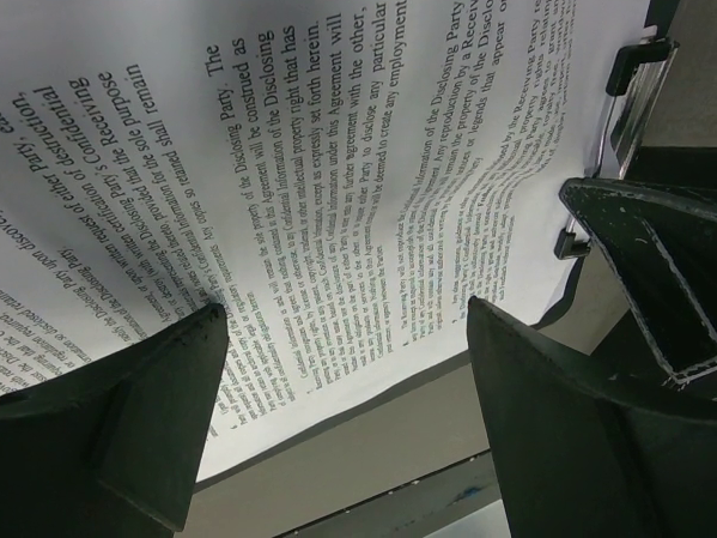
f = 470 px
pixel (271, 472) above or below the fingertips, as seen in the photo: below
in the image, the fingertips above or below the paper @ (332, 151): below
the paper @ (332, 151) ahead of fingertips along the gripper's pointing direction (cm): 2.2
